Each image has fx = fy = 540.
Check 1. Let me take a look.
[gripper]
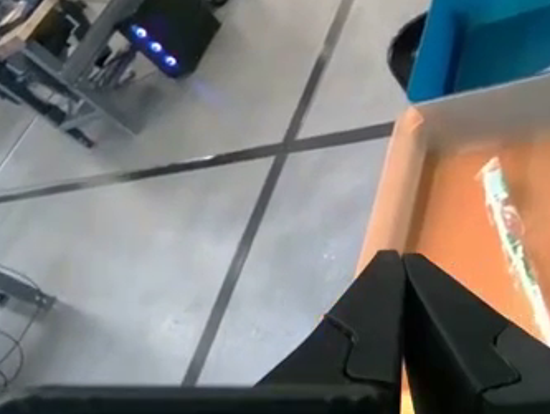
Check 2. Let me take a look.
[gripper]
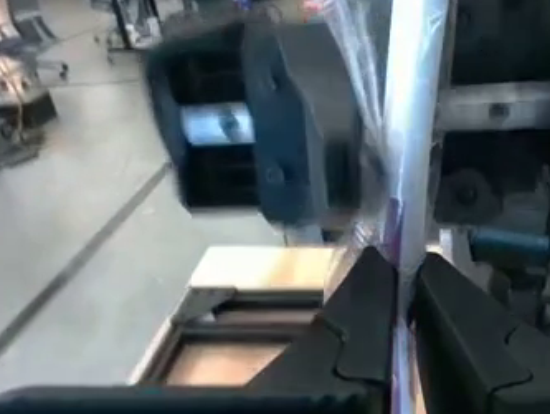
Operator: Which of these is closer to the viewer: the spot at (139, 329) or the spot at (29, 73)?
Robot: Pretty sure it's the spot at (139, 329).
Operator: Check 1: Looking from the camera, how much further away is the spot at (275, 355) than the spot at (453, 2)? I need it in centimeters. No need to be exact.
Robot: The gap is 117 cm.
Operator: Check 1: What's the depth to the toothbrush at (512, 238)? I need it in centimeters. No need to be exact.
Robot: Roughly 40 cm from the viewpoint.
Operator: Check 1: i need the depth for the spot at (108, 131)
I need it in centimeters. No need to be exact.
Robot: I'd estimate 400 cm.
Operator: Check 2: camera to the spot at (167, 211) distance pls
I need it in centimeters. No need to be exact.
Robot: I'd estimate 283 cm.
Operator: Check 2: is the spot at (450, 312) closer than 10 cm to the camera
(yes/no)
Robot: Yes.
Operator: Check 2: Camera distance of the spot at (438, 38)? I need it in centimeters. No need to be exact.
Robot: Approximately 9 cm.
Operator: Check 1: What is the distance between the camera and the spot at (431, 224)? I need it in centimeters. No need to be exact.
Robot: Roughly 47 cm.
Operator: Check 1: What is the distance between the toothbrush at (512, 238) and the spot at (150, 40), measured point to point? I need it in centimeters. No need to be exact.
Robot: Around 349 cm, point to point.
